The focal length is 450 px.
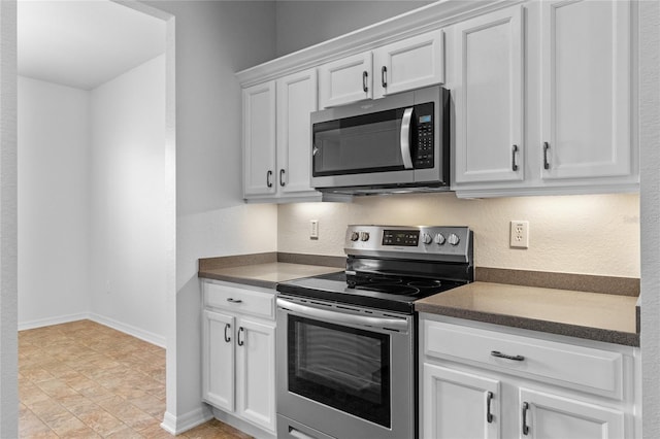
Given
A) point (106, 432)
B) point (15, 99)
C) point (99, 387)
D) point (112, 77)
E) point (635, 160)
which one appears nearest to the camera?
point (15, 99)

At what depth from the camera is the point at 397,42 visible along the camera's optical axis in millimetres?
2193

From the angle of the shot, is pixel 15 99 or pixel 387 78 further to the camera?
pixel 387 78

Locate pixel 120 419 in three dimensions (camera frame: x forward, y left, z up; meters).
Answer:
(2.77, 1.30, -1.24)

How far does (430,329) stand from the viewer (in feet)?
5.72

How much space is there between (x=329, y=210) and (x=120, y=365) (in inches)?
92.5

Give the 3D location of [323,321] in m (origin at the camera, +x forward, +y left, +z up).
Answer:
(2.07, 0.03, -0.47)

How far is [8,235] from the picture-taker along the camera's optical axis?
699 mm

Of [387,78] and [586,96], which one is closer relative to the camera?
[586,96]

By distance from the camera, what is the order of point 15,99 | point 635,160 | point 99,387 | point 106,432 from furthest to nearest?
point 99,387
point 106,432
point 635,160
point 15,99

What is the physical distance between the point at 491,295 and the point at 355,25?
185 centimetres

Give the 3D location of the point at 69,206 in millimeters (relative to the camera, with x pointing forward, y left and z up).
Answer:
(5242, 3041, 151)

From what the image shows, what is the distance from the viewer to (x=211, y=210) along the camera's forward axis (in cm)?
282

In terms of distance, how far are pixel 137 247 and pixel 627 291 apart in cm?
423

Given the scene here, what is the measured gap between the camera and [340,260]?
284 centimetres

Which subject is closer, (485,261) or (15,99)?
(15,99)

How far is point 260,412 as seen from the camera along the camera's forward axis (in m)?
2.41

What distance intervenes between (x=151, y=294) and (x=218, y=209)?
6.80 feet

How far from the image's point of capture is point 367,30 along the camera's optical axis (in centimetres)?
224

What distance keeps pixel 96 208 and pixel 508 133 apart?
16.1ft

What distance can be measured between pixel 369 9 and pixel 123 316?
13.2 feet

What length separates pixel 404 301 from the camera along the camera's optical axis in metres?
1.80

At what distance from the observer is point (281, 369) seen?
2.26 meters
